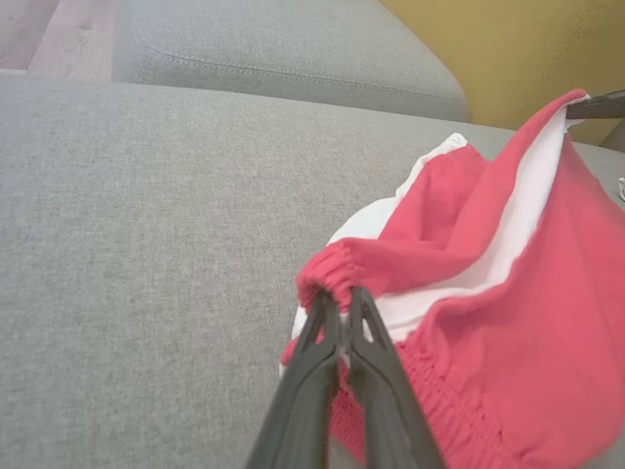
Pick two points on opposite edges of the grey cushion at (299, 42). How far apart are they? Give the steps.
Physical span: about 52.9 cm
Edge pixels: (119, 22), (438, 59)
Span in the image = sqrt((438 - 119)^2 + (59 - 22)^2) = 321 px
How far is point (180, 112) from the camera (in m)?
0.270
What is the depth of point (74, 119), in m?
0.233
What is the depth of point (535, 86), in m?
0.585
